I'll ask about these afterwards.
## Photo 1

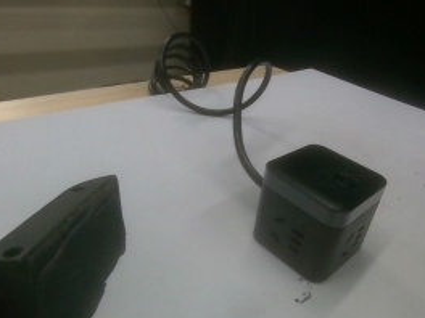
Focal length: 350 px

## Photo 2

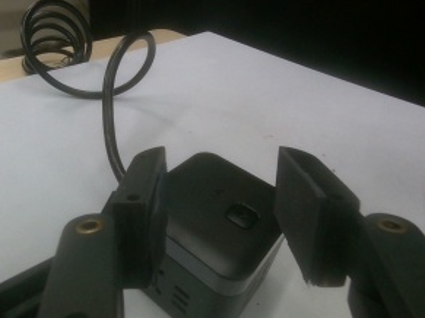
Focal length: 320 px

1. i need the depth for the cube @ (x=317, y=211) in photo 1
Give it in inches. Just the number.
7.2
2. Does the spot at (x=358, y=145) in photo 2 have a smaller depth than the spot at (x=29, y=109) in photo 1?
Yes
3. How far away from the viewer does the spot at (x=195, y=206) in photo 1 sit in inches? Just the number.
10.3
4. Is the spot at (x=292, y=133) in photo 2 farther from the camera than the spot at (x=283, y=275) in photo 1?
Yes
